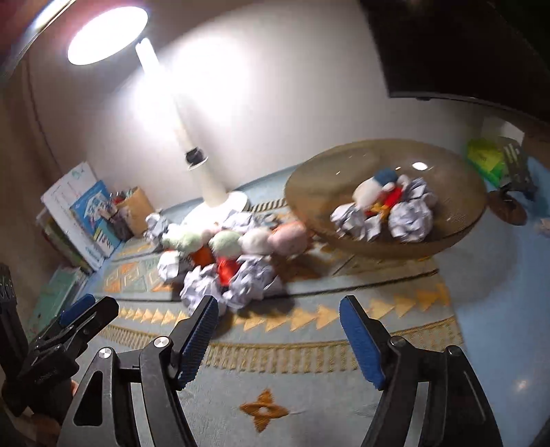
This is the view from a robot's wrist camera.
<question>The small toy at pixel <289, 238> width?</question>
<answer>The small toy at pixel <289, 238>: about 41 millimeters.</answer>
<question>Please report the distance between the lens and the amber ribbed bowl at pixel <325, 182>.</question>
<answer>Estimated at 333 millimeters.</answer>
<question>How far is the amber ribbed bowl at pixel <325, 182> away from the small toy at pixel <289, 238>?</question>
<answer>About 162 millimeters apart.</answer>
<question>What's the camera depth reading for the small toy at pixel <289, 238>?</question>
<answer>Its depth is about 221 millimeters.</answer>
